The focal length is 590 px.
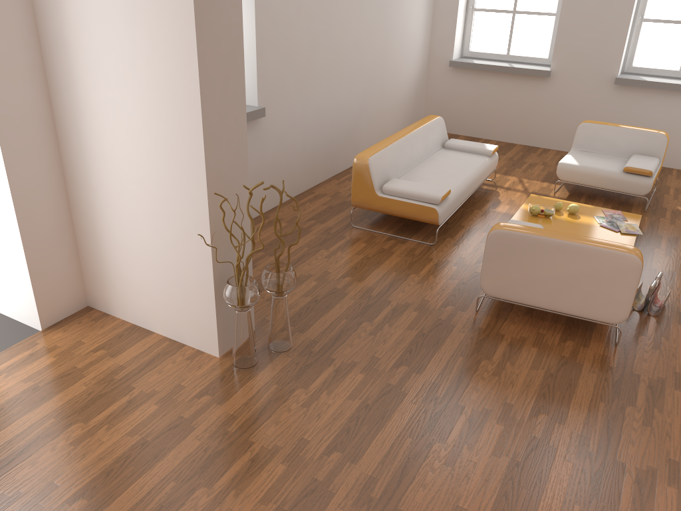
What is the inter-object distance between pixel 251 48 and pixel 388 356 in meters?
2.87

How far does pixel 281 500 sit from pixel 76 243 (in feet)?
7.13

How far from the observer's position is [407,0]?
23.6 feet

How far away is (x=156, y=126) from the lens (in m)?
3.03

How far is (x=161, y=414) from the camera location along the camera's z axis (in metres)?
3.03

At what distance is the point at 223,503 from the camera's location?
254 centimetres

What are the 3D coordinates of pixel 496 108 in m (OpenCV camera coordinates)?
(2.12, -2.00, 8.03)

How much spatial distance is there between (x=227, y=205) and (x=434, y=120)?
147 inches

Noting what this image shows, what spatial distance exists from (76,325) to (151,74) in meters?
1.74

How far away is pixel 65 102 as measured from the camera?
10.8ft

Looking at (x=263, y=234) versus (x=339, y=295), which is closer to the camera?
(x=339, y=295)

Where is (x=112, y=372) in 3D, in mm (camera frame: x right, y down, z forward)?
(-1290, 659, 3330)

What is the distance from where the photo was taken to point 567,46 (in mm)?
7329

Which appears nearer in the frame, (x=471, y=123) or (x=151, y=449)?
(x=151, y=449)

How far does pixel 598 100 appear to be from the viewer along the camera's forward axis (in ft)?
24.2

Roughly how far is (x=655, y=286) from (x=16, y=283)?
417 cm

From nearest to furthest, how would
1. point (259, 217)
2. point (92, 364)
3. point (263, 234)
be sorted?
1. point (92, 364)
2. point (263, 234)
3. point (259, 217)

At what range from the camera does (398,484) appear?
2.67 metres

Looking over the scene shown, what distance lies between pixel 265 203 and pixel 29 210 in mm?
2389

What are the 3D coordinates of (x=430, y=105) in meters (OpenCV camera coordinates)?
(1.29, -2.15, 8.47)

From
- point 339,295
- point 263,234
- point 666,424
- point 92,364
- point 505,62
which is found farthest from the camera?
point 505,62

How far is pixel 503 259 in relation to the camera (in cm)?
376
